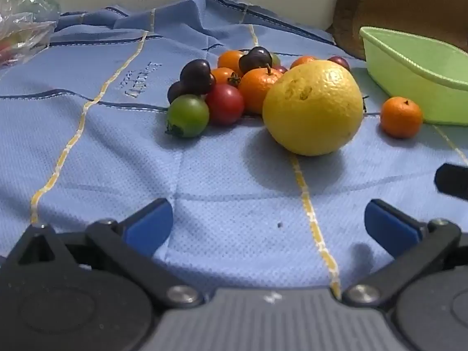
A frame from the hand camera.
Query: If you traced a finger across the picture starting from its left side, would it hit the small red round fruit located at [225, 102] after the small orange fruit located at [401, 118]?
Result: no
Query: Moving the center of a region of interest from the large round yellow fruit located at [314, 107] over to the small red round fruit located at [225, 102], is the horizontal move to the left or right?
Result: left
